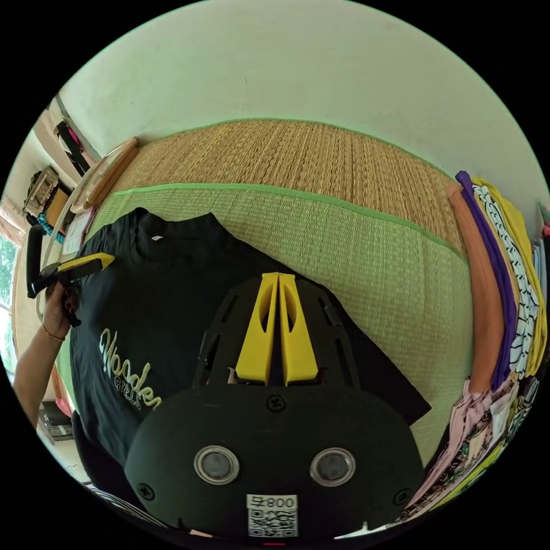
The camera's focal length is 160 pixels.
Q: From this vantage point, how far off is pixel column 180, row 290, in centimetres? Digits only.
A: 22.9
Q: Verify: pixel column 391, row 397 has smaller depth from the camera than pixel column 156, row 310. True or false?
A: true
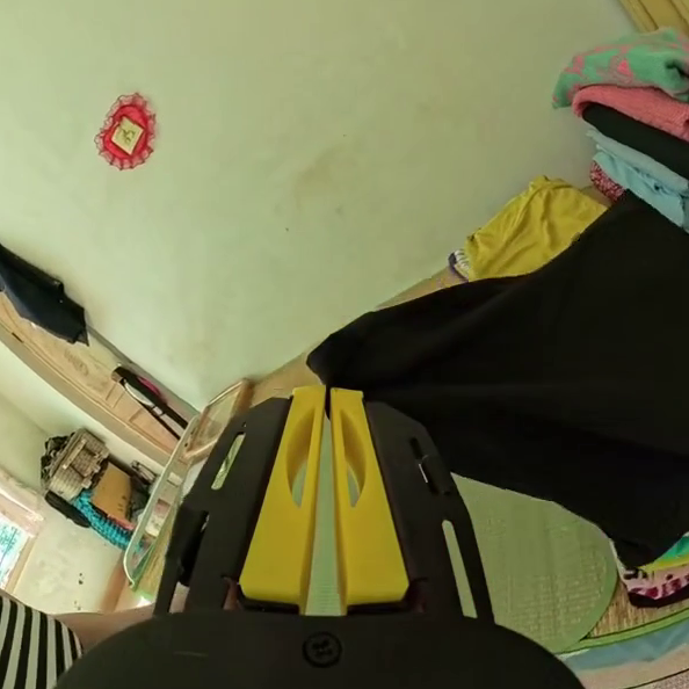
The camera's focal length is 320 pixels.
Q: From this vantage point, how far off is pixel column 299, row 248, in centimetres? Digits only.
A: 122.0
Q: Verify: pixel column 302, row 335 has smaller depth from the camera than pixel column 144, row 413. True or false?
A: true
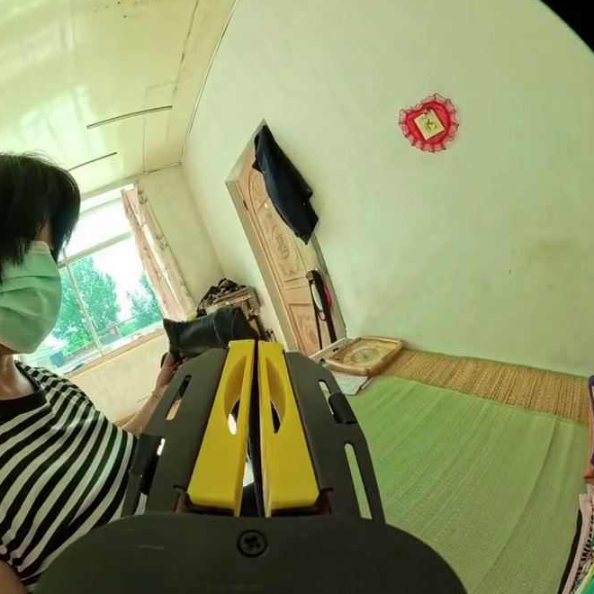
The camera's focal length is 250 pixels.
Q: From this vantage point, how far off is pixel column 456, row 282, in centimetres? Digits only.
A: 122.8
Q: Verify: pixel column 401, row 206 has smaller depth from the camera than pixel column 184, row 173. True or false?
A: true
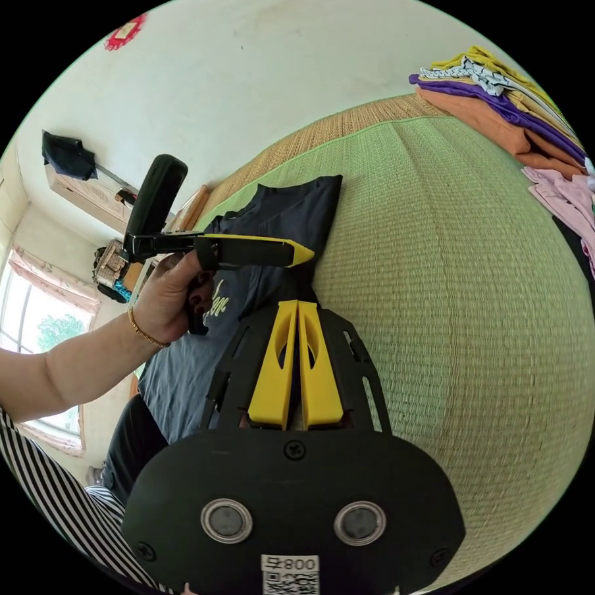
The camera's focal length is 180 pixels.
Q: From this vantage point, how far off is pixel column 300, row 215, in centimetres? Digits only.
A: 32.2
Q: Verify: pixel column 388, row 176 has smaller depth from the camera than pixel column 249, row 272. True or false?
A: true
